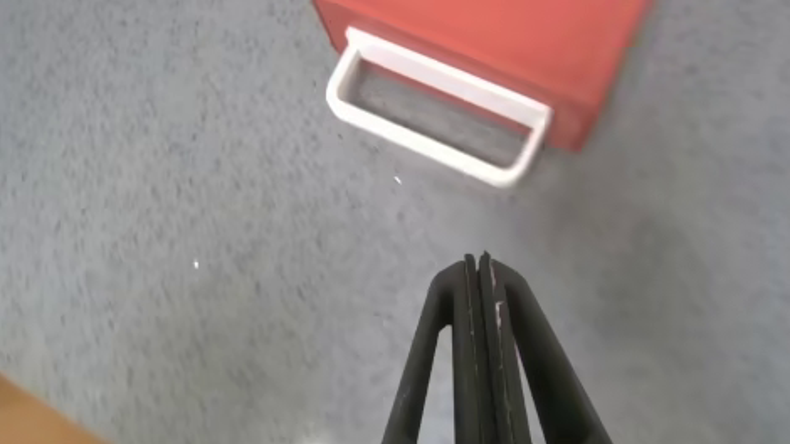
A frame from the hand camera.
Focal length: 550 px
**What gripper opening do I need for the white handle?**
Roughly 0.058 meters

